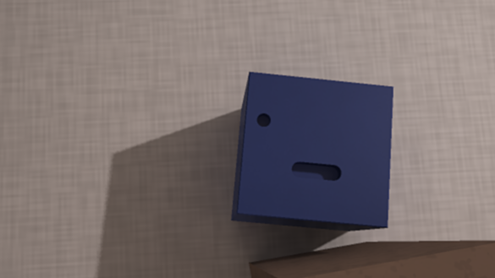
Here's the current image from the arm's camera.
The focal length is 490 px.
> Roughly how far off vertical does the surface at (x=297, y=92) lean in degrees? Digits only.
90
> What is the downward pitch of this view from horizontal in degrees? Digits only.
77
